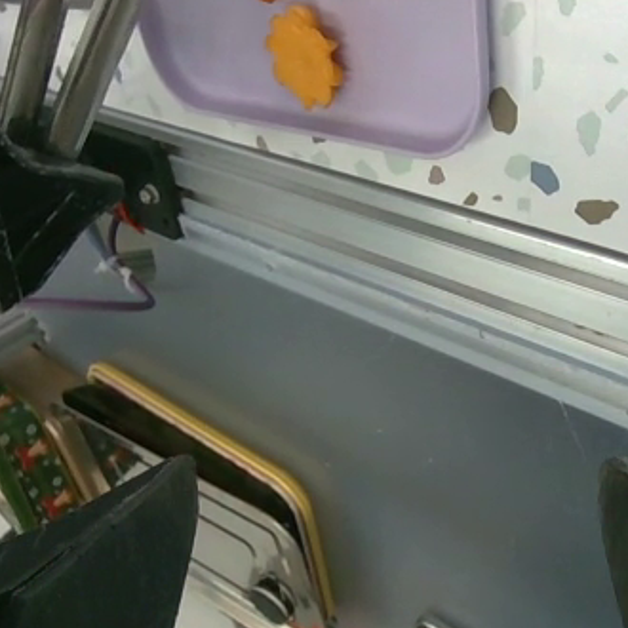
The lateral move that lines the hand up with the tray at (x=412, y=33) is 5 millimetres to the right.
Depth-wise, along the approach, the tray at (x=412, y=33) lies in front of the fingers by 226 millimetres.
